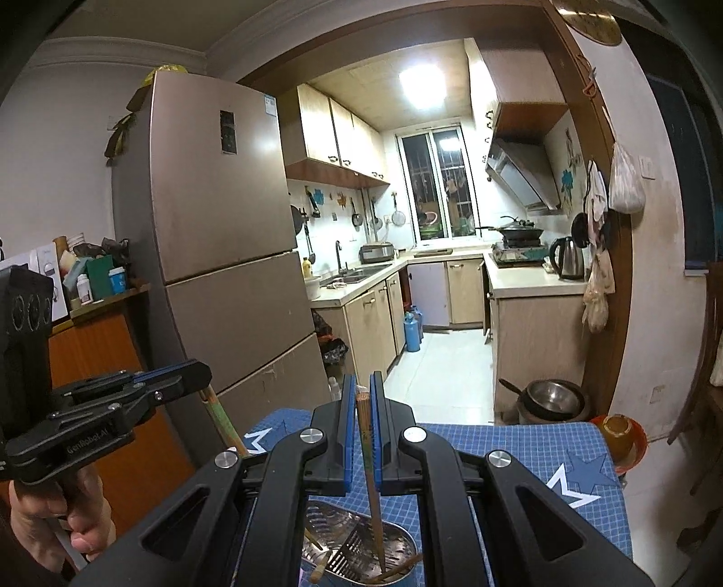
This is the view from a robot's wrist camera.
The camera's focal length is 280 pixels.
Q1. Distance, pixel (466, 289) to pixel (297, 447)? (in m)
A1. Somewhere around 2.76m.

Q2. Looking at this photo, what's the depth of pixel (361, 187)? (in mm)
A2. Roughly 2985mm from the viewpoint.

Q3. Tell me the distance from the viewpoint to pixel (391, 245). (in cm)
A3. About 294cm.

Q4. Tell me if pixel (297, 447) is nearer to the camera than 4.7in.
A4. Yes

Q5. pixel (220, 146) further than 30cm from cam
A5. Yes

